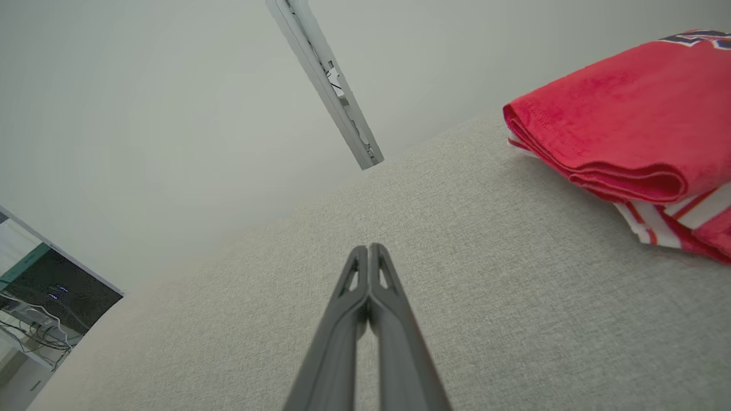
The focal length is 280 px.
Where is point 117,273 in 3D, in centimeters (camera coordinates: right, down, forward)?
(-81.1, 22.7, 91.1)

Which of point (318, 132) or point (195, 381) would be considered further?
point (318, 132)

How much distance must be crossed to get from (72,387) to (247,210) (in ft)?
1.589

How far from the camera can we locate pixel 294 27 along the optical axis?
0.544m

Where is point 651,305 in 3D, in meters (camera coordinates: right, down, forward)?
(0.147, 0.051, 0.137)

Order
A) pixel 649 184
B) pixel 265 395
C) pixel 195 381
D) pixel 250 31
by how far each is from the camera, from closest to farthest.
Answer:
pixel 649 184 < pixel 265 395 < pixel 195 381 < pixel 250 31

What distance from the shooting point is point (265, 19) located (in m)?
0.540

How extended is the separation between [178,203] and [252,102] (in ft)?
1.216

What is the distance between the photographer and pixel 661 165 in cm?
12.6

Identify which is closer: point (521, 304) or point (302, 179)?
point (521, 304)

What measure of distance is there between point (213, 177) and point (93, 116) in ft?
0.948

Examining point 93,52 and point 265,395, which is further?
point 93,52

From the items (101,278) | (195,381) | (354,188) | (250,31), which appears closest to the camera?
(195,381)

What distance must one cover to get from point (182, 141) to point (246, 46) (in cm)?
28.1

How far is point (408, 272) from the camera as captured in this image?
0.725 ft

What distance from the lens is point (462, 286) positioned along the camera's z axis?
192mm

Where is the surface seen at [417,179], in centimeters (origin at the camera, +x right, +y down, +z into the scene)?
(6.3, -2.9, 32.4)

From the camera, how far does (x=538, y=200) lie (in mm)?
219

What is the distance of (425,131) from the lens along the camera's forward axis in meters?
0.677

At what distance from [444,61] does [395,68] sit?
0.339 feet

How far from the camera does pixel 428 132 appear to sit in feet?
2.222

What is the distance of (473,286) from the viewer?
189 millimetres
